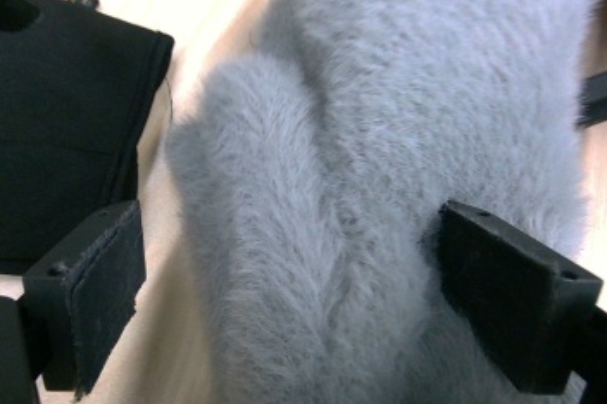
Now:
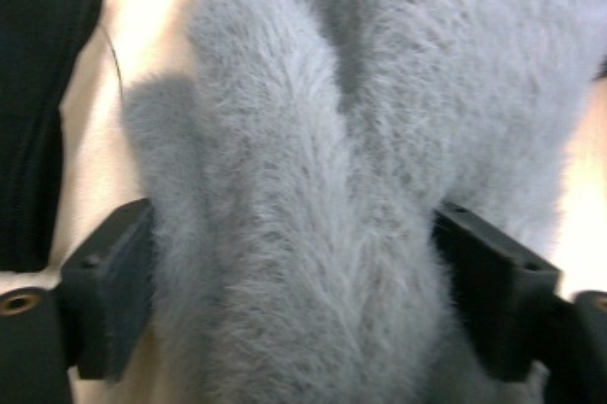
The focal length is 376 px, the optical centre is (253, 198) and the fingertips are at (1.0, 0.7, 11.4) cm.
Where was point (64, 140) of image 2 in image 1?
[138, 172]
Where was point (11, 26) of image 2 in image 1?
[101, 81]
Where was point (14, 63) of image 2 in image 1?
[103, 110]
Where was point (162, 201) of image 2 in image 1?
[204, 224]
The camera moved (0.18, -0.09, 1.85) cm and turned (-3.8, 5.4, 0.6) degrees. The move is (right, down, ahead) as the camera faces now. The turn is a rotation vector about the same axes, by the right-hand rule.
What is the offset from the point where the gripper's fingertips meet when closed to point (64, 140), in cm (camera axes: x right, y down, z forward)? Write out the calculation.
Same point in image 1: (138, 172)
Lens distortion: small
Without the rotation = (138, 172) rotated by (3.8, -5.4, -0.6) degrees = (97, 147)
Shift in x = 97 - 64 = 33 px
Pixels from centre = 97 - 253 = -156 px
Depth = (focal length × move right - pixels from centre × move ahead) / shift = (376 × 0.18 - (-156) × 1.85) / 33 = (67.68 - (-288.6)) / 33 = 356.28 / 33 = 10.8 cm
Right of the camera = (x - centre x) × depth / focal length = (64 - 253) × 10.8 / 376 = -5.4 cm
Down from the camera = (y - centre y) × depth / focal length = (140 - 198) × 10.8 / 376 = -1.7 cm
From the fingertips = (right, down, depth) - fingertips = (-5.4, -1.7, 10.8) - (1.0, 0.7, 11.4) = (-6.4, -2.4, -0.6) cm
Would the fingertips close on that exact spot? no
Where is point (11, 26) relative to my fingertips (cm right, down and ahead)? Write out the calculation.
Same point in image 1: (101, 81)
Lens distortion: small
Without the rotation = (101, 81) rotated by (3.8, -5.4, -0.6) degrees = (52, 49)
Shift in x = 52 - 11 = 41 px
Pixels from centre = 52 - 253 = -201 px
Depth = (focal length × move right - pixels from centre × move ahead) / shift = (376 × 0.18 - (-201) × 1.85) / 41 = (67.68 - (-371.85)) / 41 = 439.53 / 41 = 10.7 cm
Right of the camera ≈ -7.0 cm
Down from the camera ≈ -5.0 cm
From the fingertips = (right, down, depth) - fingertips = (-7.0, -5.0, 10.7) - (1.0, 0.7, 11.4) = (-8.0, -5.7, -0.7) cm
Would the fingertips close on that exact spot? no
